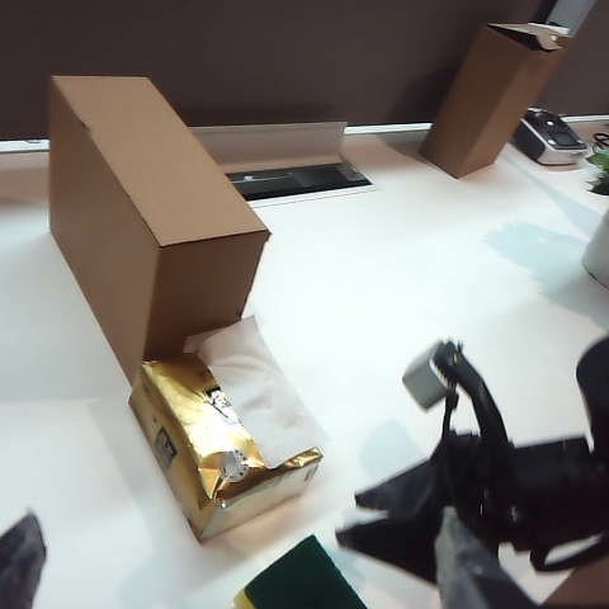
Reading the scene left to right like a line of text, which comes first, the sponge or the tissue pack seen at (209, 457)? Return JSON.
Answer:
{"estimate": "the tissue pack"}
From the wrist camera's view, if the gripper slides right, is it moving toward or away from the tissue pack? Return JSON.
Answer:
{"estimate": "away from"}
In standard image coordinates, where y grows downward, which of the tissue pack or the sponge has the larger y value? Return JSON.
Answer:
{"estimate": "the sponge"}
